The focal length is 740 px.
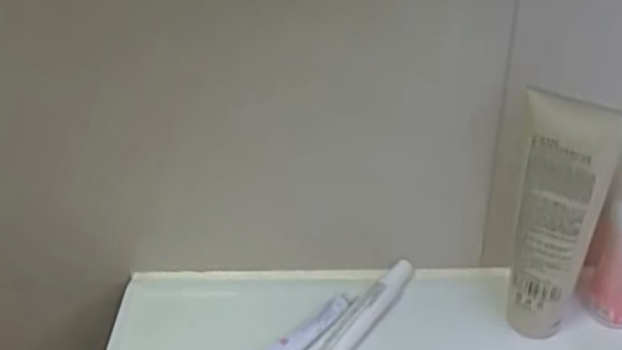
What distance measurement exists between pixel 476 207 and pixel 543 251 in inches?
7.53

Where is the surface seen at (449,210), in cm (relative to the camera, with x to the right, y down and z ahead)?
(14.2, 3.7, 76.0)

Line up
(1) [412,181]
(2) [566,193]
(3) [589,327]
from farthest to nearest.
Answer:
(1) [412,181] → (3) [589,327] → (2) [566,193]

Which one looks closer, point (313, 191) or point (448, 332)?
point (448, 332)

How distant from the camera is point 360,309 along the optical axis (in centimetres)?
63.5

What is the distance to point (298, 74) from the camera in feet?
1.886

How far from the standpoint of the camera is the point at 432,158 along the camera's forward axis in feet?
2.285

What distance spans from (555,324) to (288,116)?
0.287 m

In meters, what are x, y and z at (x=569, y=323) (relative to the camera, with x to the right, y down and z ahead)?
(0.221, 0.127, 0.633)

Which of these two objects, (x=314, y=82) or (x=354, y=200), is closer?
(x=314, y=82)

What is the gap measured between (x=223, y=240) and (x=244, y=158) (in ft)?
0.311

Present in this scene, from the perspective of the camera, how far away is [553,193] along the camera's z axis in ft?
1.819

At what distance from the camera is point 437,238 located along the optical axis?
0.774m

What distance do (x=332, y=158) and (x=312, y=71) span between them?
0.127 meters

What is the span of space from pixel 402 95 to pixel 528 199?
13.2 cm

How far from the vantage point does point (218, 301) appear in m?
0.660

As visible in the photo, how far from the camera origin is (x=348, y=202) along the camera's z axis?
0.722 meters

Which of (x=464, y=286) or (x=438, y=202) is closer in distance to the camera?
(x=464, y=286)

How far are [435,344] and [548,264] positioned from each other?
0.115m

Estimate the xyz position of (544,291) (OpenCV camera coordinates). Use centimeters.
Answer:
(18.6, 9.2, 58.8)

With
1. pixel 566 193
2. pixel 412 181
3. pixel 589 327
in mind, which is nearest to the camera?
pixel 566 193

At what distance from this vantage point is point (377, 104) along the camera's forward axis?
62.1 cm

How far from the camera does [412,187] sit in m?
0.715
